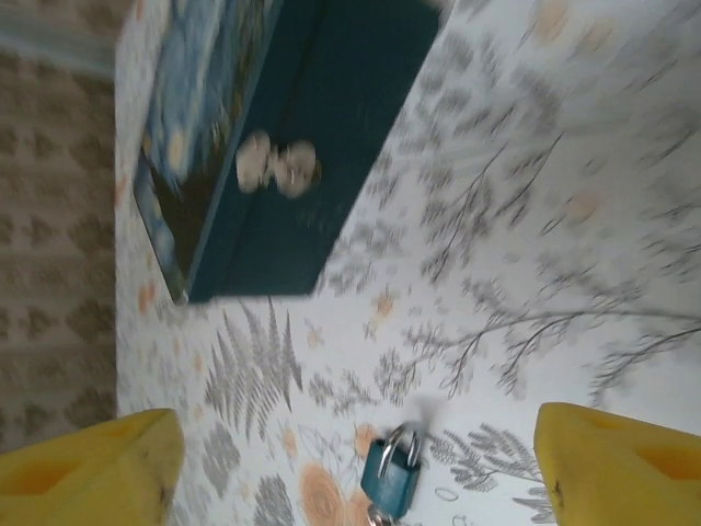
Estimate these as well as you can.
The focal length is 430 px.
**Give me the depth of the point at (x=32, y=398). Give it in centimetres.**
62.3cm

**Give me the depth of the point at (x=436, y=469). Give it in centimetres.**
17.8cm

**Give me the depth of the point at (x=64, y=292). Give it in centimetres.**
67.1cm

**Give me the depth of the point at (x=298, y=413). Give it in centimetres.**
25.8cm

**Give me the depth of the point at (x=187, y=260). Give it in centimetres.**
19.9cm

